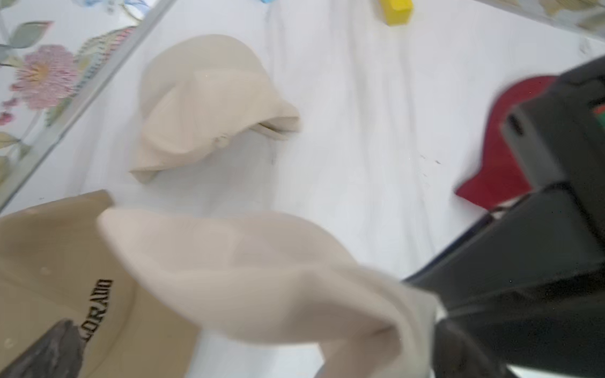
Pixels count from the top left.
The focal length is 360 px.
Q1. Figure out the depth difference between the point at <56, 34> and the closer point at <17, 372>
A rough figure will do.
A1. 349 mm more distance.

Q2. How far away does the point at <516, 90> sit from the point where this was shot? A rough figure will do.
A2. Estimated at 483 mm.

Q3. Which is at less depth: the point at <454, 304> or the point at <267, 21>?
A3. It looks like the point at <454, 304> is nearer.

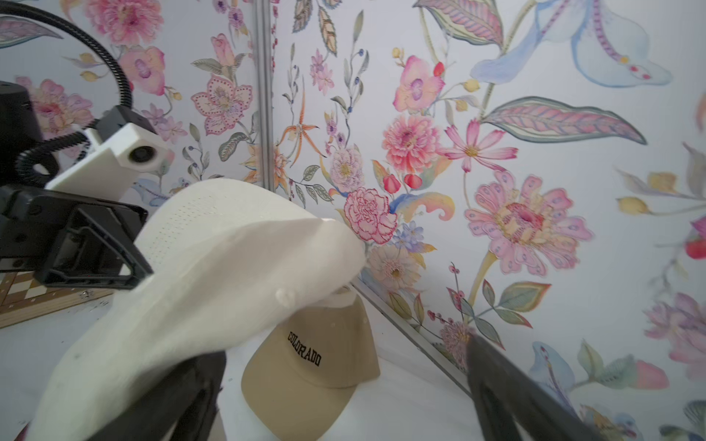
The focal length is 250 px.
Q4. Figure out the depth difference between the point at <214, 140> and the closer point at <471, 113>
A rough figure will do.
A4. 346 mm more distance.

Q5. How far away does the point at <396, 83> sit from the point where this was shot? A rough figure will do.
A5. Estimated at 450 mm.

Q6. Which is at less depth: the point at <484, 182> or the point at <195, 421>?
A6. It looks like the point at <195, 421> is nearer.

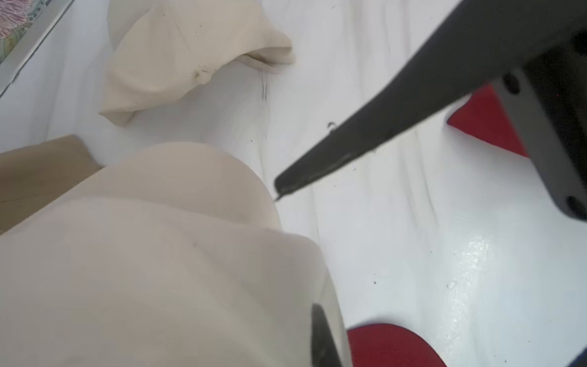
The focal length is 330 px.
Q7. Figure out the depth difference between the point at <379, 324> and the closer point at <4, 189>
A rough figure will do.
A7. 55 mm more distance.

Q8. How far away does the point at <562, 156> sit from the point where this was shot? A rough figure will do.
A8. Estimated at 90 mm.

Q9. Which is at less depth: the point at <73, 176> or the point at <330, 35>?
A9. It looks like the point at <73, 176> is nearer.

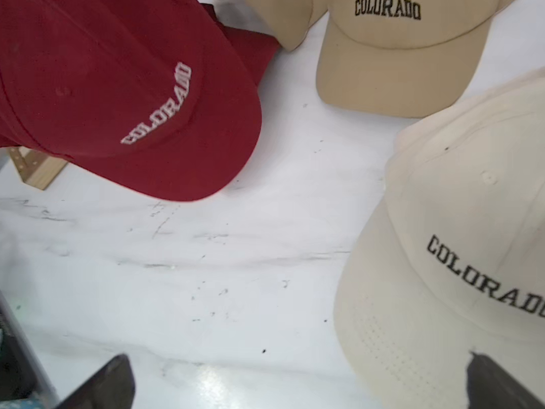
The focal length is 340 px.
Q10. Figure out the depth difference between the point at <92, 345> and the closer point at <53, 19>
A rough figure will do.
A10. 226 mm more distance.

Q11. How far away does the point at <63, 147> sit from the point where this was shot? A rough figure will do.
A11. Estimated at 216 mm.

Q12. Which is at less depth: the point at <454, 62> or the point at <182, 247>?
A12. It looks like the point at <454, 62> is nearer.

